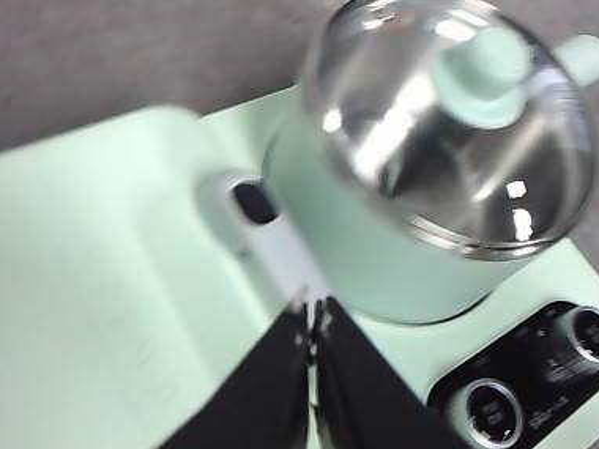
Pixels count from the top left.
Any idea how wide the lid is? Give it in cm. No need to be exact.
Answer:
15cm.
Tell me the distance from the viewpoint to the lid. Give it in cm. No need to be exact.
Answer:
33cm.
